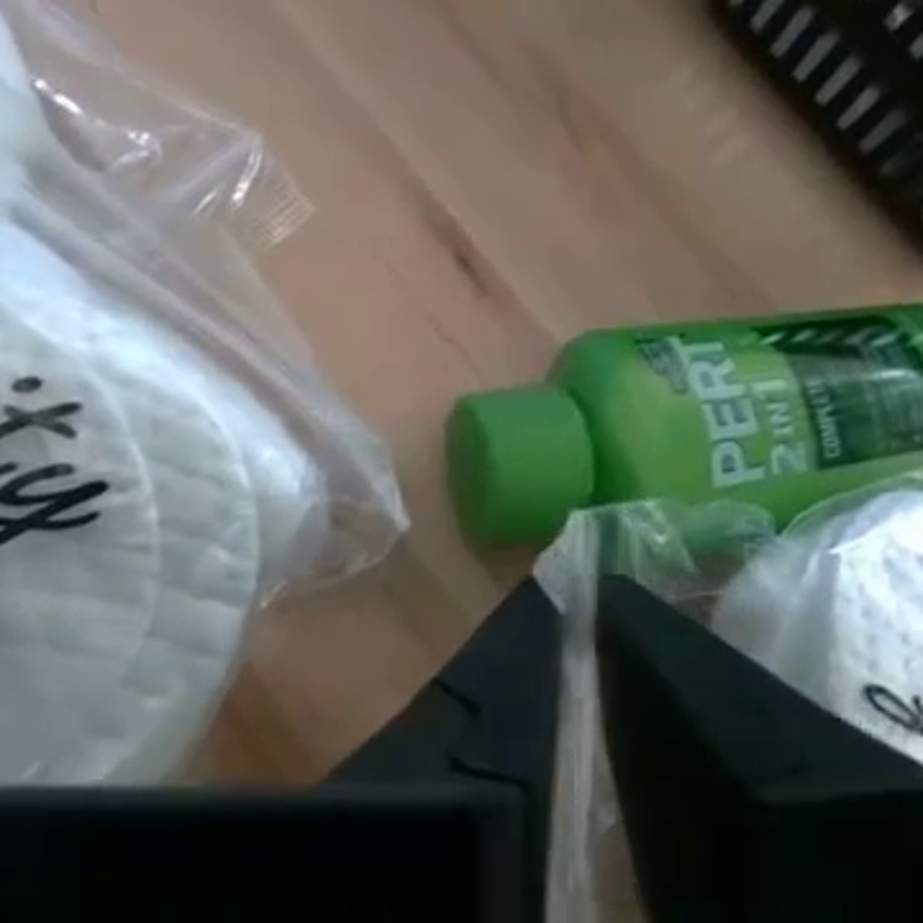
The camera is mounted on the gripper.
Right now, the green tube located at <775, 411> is 1.7in from the gripper tips.
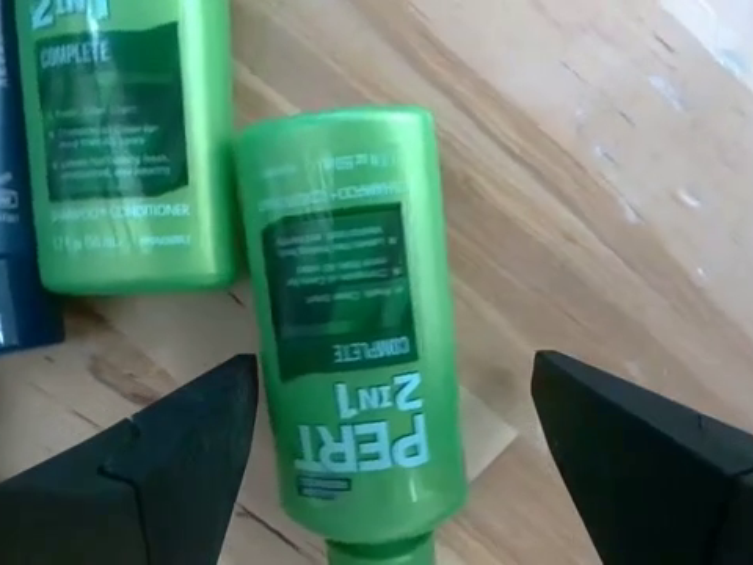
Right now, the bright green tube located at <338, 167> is 1.9in from the gripper tips.
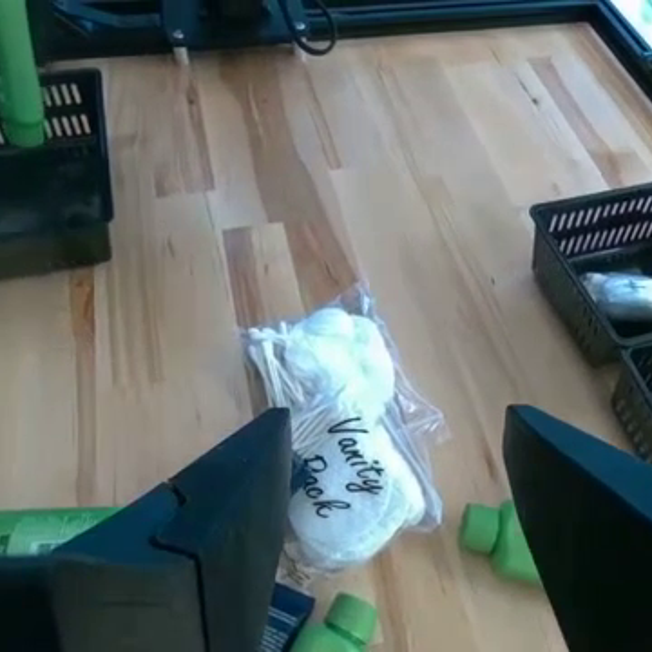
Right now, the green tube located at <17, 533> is 9.7in from the gripper tips.
